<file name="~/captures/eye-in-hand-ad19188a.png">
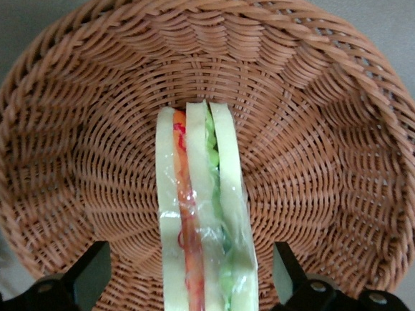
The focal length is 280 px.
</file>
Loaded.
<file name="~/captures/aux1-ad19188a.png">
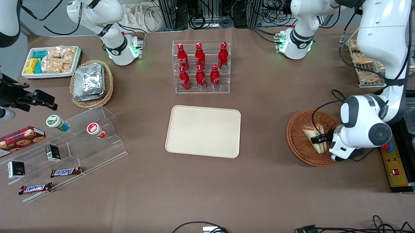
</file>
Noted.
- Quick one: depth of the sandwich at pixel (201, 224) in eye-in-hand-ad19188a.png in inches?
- 5.9 inches
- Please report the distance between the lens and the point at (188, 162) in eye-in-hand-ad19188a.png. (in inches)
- 6.3 inches
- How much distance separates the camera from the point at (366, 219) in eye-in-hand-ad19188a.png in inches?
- 7.8 inches
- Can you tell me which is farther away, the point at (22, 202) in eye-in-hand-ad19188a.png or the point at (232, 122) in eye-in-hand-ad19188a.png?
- the point at (22, 202) in eye-in-hand-ad19188a.png
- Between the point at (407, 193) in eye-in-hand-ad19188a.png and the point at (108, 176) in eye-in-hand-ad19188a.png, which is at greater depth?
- the point at (108, 176) in eye-in-hand-ad19188a.png
